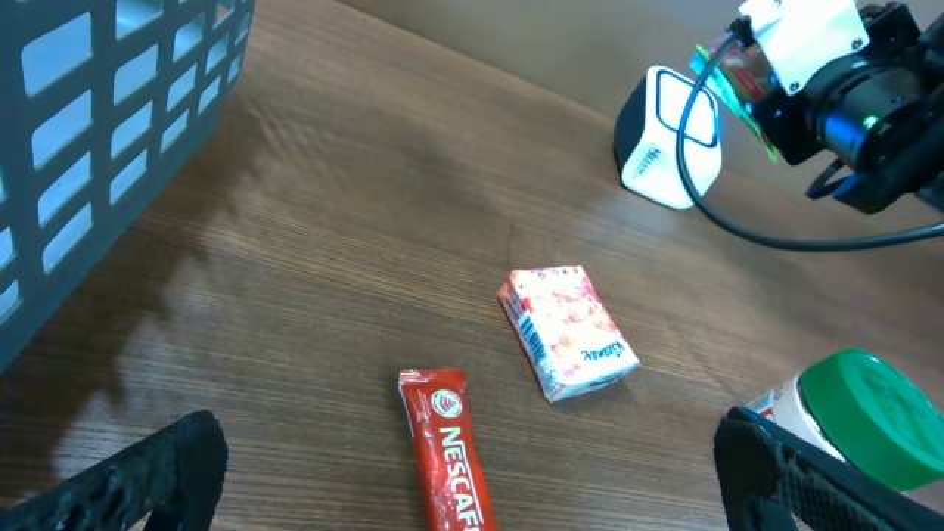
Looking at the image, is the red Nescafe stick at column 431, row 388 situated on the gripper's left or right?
From what I can see, left.
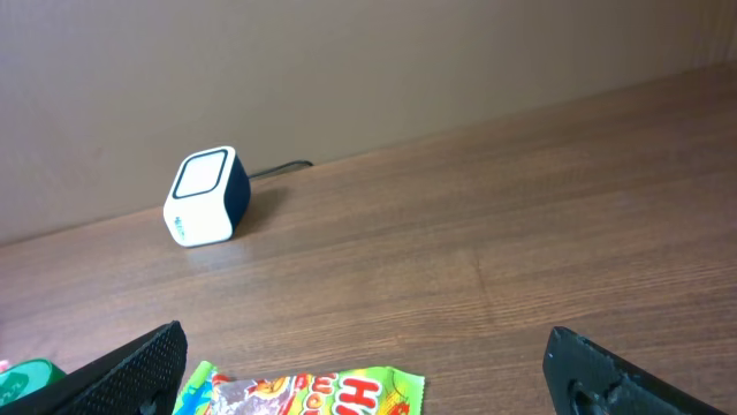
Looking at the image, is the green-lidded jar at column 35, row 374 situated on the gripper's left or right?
From what I can see, left.
